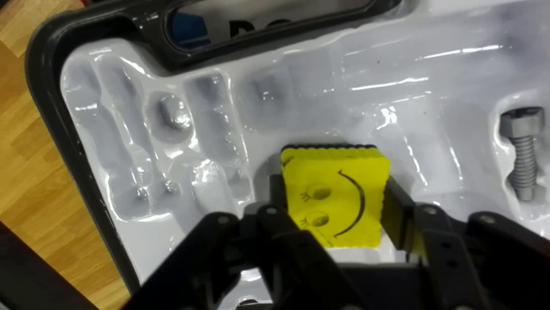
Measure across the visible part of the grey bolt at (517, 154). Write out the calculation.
True size ≈ 4.6 cm
Edges: (514, 191), (523, 107)
Apparent size = √((523 - 514)² + (191 - 107)²) = 84 px
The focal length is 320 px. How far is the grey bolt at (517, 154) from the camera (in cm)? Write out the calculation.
Distance from the camera = focal length · true size / apparent size = 320 · 4.6 / 84 = 17.5 cm
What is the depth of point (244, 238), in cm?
11.5
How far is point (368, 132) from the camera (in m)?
0.185
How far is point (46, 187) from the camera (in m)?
0.377
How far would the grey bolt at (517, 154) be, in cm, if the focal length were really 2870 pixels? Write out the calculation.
Distance from the camera = focal length · true size / apparent size = 2870 · 4.6 / 84 = 157.2 cm
